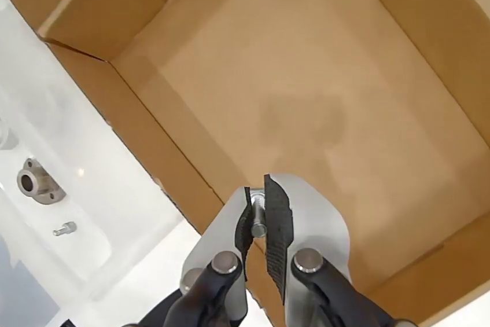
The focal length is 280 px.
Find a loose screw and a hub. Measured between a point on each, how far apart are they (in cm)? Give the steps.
Loose screw: pixel (65, 228), depth ≈ 30.5 cm
Hub: pixel (37, 182), depth ≈ 28.0 cm
Difference across the image ≈ 5.2 cm
Depth difference = 30.5 - 28.0 = 2.5 cm
Total distance = √(difference across the image² + depth difference²) = √(5.2² + 2.5²) = 5.8 cm
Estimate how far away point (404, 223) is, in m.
0.24
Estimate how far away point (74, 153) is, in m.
0.29
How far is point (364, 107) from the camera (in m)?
0.23
